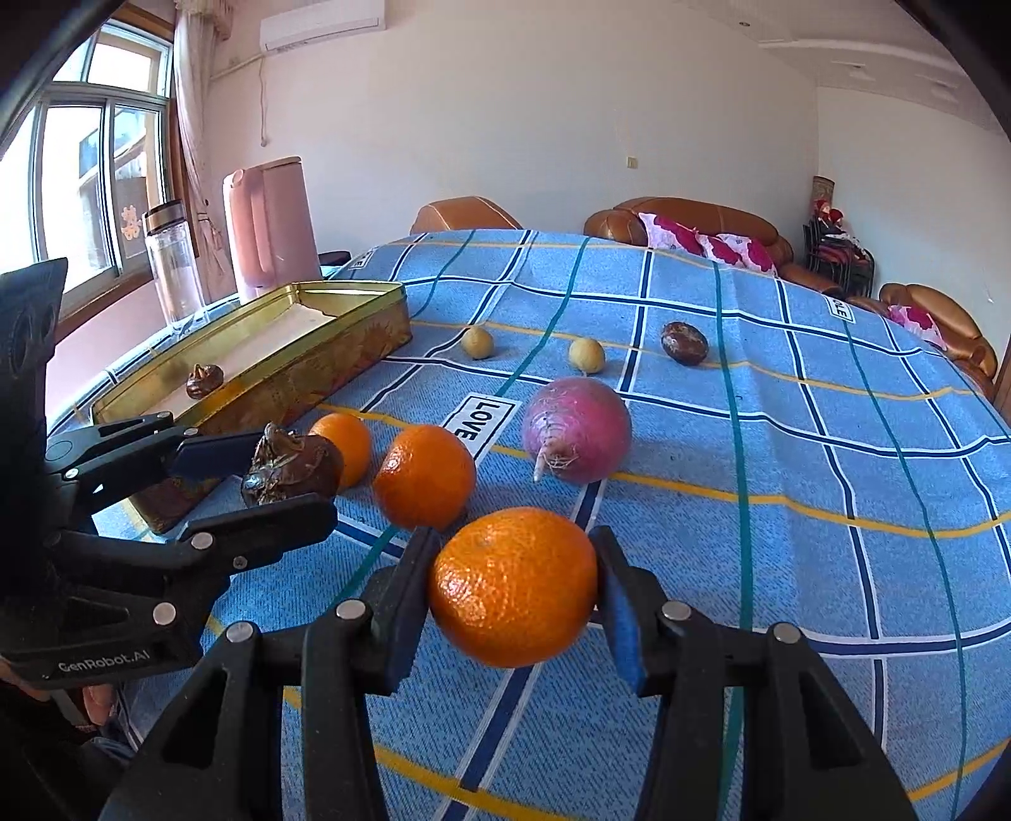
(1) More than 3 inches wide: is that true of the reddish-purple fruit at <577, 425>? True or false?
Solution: False
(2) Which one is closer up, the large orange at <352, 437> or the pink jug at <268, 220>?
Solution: The large orange
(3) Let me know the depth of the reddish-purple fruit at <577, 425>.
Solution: 16 centimeters
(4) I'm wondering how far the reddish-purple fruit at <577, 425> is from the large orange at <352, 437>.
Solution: 11 centimeters
